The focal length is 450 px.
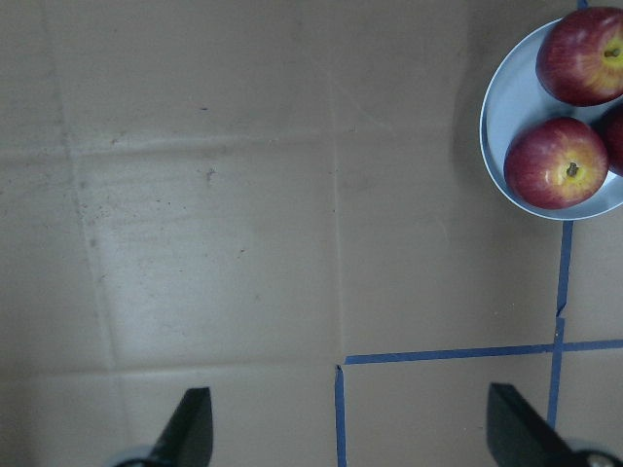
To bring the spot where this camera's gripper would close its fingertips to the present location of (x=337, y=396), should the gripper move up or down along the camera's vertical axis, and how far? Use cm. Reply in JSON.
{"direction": "down", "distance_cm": 11.8}

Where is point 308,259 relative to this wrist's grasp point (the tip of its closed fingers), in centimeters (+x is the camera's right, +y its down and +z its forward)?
(-1.7, -3.3, 29.6)

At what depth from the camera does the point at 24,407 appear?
488 mm

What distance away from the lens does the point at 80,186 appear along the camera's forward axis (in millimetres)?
437

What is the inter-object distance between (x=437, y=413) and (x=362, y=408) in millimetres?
84

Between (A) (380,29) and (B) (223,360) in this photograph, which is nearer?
(A) (380,29)

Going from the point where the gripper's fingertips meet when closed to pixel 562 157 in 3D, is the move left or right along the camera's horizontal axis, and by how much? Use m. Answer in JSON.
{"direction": "right", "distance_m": 0.192}

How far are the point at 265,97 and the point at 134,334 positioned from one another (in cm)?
27.6

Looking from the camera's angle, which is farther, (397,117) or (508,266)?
(508,266)

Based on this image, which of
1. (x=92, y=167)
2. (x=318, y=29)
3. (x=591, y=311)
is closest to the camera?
(x=318, y=29)

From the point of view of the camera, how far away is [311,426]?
50.2 centimetres

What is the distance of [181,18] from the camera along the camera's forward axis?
403 mm

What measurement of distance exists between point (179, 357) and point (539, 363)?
1.266 feet

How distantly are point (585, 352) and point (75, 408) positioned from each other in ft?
1.82

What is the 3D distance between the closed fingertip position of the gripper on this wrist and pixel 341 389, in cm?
34.9

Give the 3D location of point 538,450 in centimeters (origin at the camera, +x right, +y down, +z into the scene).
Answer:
(5.6, 5.3, 11.1)

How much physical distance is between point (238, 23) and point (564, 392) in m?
0.51

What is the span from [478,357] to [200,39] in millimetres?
423

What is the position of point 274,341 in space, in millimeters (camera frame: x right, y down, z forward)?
(-41, 113, 477)

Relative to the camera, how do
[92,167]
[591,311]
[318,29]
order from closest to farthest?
[318,29] → [92,167] → [591,311]

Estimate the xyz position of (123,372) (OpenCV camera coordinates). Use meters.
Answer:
(-0.202, 0.146, 0.481)

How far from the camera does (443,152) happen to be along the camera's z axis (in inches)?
17.04

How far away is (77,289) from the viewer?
46.0 centimetres

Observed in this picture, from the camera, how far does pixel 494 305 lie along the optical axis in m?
0.47

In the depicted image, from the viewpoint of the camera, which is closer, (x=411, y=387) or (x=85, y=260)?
(x=85, y=260)

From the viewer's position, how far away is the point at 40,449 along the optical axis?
50.1 centimetres

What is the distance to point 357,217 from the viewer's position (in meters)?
0.45
